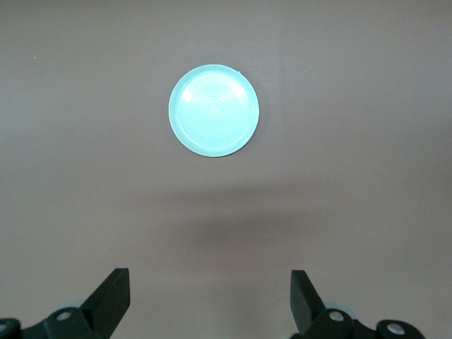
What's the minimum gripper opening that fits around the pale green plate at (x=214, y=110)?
0.187 meters
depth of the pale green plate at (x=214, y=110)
0.566 meters
